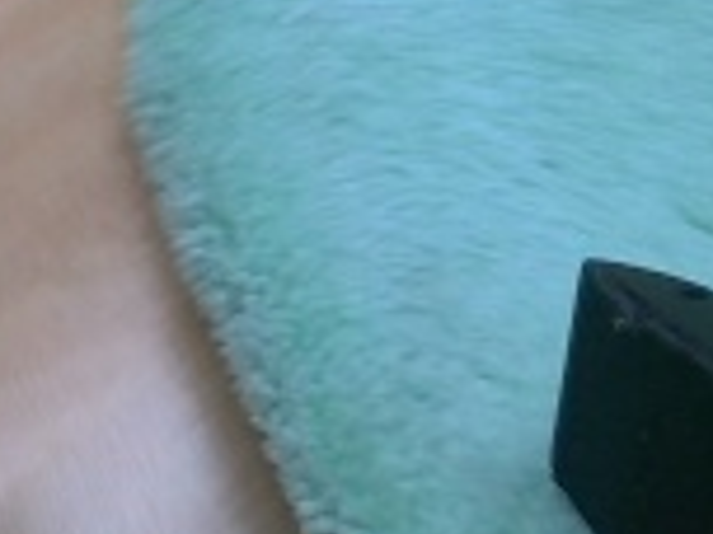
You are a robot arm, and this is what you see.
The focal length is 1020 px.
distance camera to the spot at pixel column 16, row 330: 5 in
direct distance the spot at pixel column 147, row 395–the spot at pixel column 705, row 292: 3 in
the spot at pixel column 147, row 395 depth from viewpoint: 5 in
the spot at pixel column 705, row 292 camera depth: 4 in
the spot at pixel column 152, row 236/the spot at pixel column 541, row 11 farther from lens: the spot at pixel column 541, row 11
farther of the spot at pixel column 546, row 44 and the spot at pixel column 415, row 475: the spot at pixel column 546, row 44
